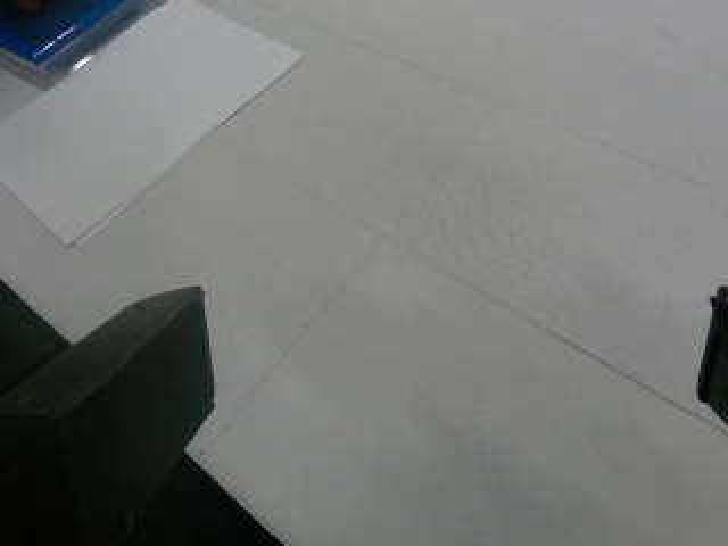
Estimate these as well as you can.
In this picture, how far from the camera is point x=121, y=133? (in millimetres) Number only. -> 262
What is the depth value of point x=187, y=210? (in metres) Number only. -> 0.230
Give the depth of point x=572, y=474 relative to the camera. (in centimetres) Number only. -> 15.1
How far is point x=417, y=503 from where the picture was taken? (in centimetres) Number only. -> 15.6
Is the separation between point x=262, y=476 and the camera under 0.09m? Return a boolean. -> false
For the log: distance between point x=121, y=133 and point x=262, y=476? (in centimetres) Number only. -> 19.0
